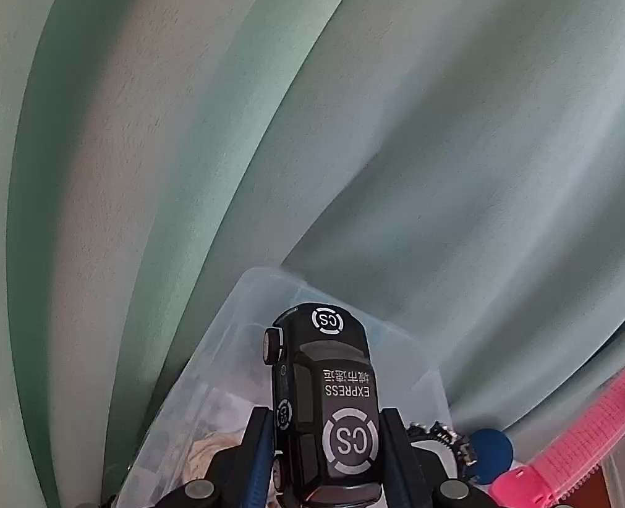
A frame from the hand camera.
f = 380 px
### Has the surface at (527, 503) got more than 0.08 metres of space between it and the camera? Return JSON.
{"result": true}

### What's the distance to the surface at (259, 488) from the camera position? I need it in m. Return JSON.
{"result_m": 0.085}

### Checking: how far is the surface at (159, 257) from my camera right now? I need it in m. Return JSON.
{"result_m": 0.300}

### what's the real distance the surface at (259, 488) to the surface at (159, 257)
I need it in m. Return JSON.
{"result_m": 0.250}

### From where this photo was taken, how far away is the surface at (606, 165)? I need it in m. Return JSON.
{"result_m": 0.320}

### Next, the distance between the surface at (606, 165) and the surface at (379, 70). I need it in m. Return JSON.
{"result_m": 0.264}

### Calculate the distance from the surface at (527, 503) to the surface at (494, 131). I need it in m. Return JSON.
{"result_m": 0.304}

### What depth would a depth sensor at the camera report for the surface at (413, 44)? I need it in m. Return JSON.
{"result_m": 0.301}

